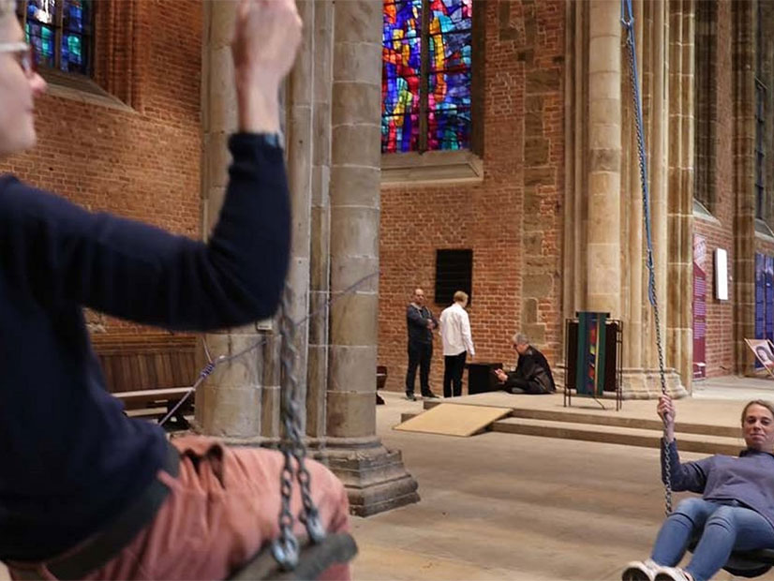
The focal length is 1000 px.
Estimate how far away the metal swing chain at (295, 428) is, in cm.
111.4
